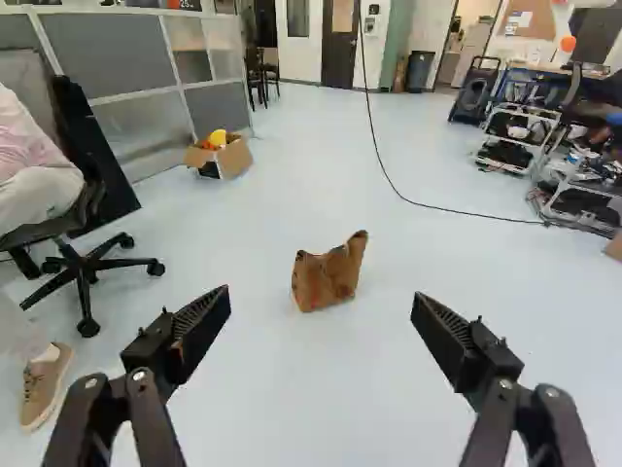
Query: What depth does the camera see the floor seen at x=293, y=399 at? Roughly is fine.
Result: 84 cm from the camera.
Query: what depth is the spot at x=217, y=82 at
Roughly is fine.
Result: About 235 cm.
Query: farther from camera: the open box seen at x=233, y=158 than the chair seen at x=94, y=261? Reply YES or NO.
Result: YES
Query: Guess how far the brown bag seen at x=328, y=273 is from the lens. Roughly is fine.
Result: 106 cm, roughly.
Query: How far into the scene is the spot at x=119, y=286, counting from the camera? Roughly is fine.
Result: 123 cm.
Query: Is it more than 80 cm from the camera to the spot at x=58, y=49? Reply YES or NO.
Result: YES
